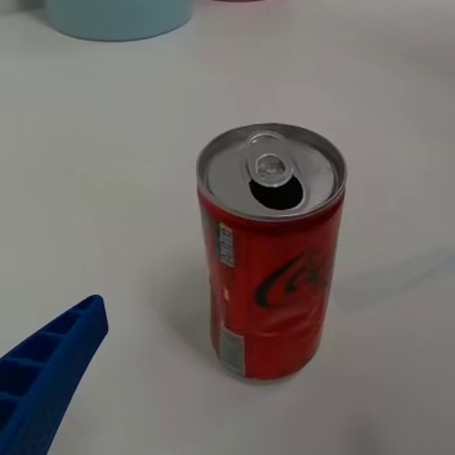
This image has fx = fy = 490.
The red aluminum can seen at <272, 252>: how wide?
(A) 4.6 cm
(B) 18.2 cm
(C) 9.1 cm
A
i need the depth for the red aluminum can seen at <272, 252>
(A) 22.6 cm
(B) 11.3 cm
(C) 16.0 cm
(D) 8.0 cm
C
